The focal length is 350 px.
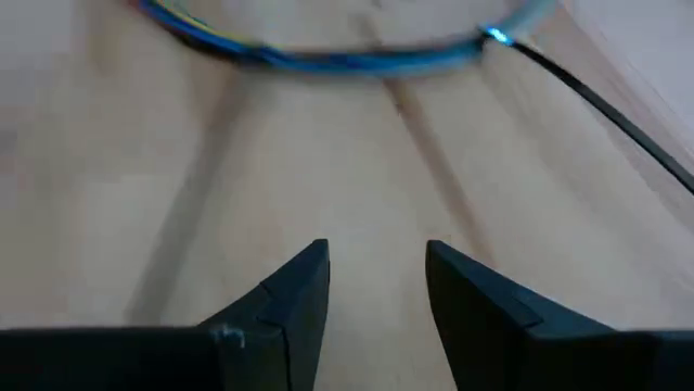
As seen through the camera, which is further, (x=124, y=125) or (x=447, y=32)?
(x=447, y=32)

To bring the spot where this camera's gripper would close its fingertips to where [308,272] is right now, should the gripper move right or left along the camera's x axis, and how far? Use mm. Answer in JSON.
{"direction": "left", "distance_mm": 19}

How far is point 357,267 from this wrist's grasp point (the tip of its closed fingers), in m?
0.028

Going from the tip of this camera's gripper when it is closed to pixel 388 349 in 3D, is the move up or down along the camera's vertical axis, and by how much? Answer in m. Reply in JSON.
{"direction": "down", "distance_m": 0.035}

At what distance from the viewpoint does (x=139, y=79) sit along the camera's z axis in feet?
0.550

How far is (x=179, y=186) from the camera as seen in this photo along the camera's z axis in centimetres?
14.6

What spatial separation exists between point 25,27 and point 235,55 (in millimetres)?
110

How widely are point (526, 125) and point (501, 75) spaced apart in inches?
1.21

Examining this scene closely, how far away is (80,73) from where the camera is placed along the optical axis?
6.62 inches

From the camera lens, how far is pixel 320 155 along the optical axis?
0.504 ft

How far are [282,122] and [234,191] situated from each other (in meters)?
0.039

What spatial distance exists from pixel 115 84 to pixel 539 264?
0.205m

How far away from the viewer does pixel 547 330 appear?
56 millimetres

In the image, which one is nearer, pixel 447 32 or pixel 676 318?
pixel 676 318

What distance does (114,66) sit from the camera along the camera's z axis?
17.0cm

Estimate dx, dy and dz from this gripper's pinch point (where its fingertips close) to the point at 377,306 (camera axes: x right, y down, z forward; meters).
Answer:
(0.000, 0.022, 0.020)

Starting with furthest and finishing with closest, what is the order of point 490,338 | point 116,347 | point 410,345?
point 410,345
point 490,338
point 116,347

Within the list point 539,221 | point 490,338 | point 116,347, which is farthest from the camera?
point 539,221

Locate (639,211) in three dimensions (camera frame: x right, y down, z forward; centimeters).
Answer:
(12.4, 0.6, 14.8)

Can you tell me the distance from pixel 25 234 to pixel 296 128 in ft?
0.375

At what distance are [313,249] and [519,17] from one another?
0.183 metres

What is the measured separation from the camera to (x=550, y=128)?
0.164 m

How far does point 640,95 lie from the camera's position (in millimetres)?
174

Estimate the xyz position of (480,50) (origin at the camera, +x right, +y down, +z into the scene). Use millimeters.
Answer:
(69, -76, 182)

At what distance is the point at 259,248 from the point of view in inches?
5.37

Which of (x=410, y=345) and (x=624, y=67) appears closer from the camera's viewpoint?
(x=410, y=345)

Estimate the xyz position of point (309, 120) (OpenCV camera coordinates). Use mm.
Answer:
(-18, -35, 161)
